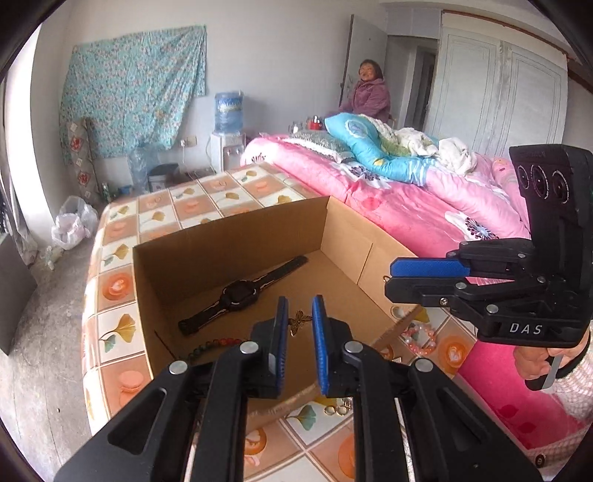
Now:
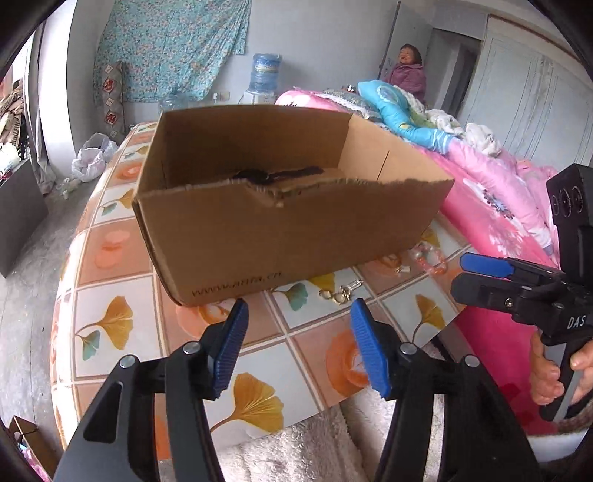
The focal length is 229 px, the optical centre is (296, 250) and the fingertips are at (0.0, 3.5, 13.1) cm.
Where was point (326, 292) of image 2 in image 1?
[330, 408]
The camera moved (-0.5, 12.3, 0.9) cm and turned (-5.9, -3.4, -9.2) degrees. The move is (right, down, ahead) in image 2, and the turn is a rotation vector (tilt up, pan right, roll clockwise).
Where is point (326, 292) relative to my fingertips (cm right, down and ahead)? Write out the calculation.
In image 1: (330, 408)
Lens distortion: too large to triangulate
Estimated depth ≈ 22.7 cm
Right of the camera = (x - centre x) · depth / focal length = (326 - 296) · 22.7 / 229 = 3.0 cm
Down from the camera = (y - centre y) · depth / focal length = (292 - 250) · 22.7 / 229 = 4.2 cm
Offset = (right, down, depth) - fingertips = (3.0, 4.2, 22.7) - (0.0, 3.5, 13.1) = (3.0, 0.7, 9.6) cm
If I closed now, would that point be between the fingertips? no
